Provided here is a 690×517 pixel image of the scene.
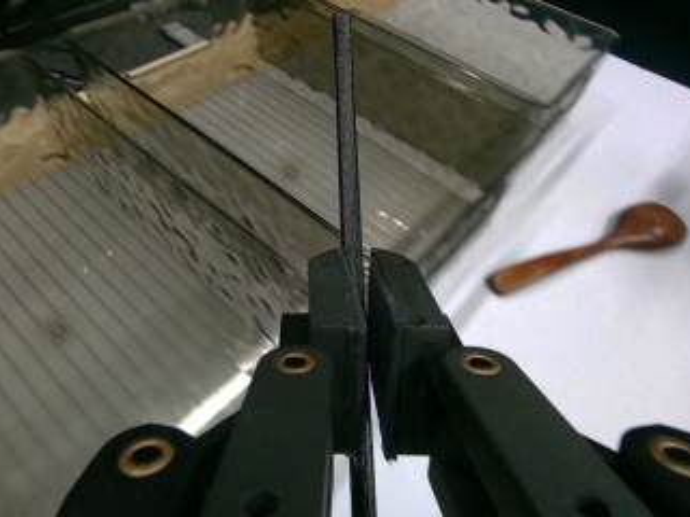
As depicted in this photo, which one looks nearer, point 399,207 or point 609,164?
point 399,207

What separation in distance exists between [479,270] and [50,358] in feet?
0.837

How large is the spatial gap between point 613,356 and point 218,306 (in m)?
0.235

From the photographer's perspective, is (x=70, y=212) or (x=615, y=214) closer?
(x=70, y=212)

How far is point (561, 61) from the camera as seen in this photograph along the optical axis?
412 millimetres

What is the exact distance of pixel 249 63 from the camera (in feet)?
1.328

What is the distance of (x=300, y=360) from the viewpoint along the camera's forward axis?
0.073 metres

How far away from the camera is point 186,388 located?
0.232 meters

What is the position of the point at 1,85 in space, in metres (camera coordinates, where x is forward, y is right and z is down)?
(0.260, -0.201, -0.102)

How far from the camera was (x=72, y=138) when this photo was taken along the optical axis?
0.931ft

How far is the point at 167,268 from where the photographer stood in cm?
27.1

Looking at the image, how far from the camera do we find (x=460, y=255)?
31.6 centimetres

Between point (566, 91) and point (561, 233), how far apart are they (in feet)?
0.319

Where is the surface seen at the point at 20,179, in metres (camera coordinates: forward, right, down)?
(0.292, -0.212, -0.051)

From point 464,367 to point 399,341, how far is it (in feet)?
0.037

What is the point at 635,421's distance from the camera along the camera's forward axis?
26.5 centimetres

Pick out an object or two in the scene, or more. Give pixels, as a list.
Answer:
- chopstick (348, 162)

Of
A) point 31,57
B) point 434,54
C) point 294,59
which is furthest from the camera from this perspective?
point 294,59
